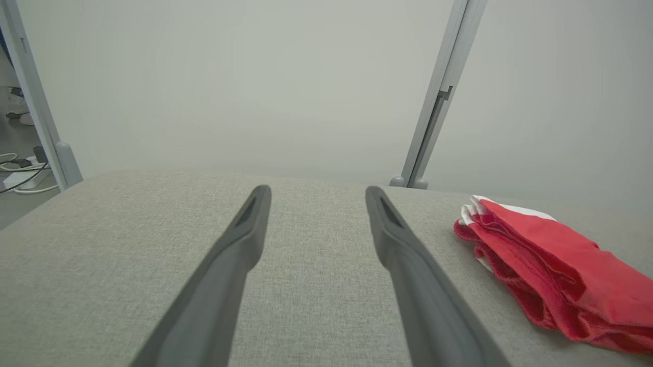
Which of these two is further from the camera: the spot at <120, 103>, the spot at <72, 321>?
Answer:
The spot at <120, 103>.
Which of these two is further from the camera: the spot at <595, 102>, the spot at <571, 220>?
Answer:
The spot at <595, 102>.
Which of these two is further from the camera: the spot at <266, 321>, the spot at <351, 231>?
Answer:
The spot at <351, 231>.
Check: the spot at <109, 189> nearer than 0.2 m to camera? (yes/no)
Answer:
No.
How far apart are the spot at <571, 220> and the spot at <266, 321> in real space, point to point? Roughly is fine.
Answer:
0.47 m.
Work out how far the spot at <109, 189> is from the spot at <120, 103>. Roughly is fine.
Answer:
0.44 m.
